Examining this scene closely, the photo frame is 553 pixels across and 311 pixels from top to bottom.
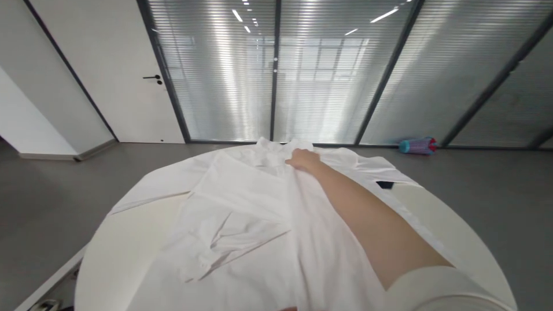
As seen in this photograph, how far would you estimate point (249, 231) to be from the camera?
348 mm

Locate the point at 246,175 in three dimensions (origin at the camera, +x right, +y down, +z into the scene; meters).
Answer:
(-0.086, 0.076, 0.521)

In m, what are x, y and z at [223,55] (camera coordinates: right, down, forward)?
(-0.937, -2.334, 3.321)

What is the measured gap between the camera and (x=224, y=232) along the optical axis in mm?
341

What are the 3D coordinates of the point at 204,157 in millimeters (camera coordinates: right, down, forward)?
(-248, 10, 610)

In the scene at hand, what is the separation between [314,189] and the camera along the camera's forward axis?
431mm

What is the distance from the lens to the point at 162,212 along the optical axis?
1.283 feet

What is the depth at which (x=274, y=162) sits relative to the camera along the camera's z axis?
606 mm

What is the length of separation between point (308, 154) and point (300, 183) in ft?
0.384

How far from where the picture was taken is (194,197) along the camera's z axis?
43.3 cm

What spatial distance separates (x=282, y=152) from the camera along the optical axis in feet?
2.207

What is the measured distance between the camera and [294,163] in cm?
53.0

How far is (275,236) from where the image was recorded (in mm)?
340
